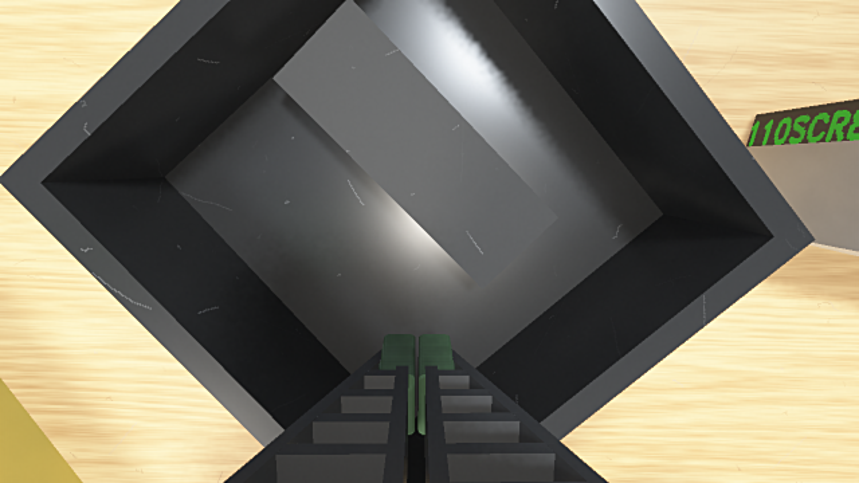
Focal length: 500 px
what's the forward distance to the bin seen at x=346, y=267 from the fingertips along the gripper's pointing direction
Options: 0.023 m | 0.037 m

0.023 m

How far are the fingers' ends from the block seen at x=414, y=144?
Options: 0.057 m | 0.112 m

0.057 m

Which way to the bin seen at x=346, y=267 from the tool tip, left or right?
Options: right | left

left

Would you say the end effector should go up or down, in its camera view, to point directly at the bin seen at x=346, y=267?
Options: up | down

up

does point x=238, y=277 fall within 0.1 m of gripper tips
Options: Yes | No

Yes

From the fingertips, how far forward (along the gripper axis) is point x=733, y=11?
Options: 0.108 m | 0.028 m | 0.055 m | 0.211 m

0.028 m

